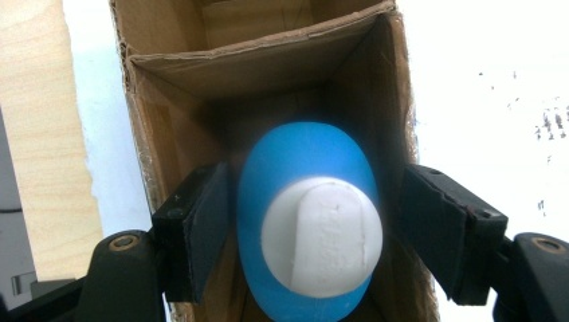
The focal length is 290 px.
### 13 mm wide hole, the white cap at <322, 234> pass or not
No.

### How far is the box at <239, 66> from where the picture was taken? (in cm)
Estimated at 12.3 cm.

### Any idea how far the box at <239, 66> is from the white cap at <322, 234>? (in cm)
About 8.8 cm, straight-line.

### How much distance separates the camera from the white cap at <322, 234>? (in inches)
That's 2.4 in.

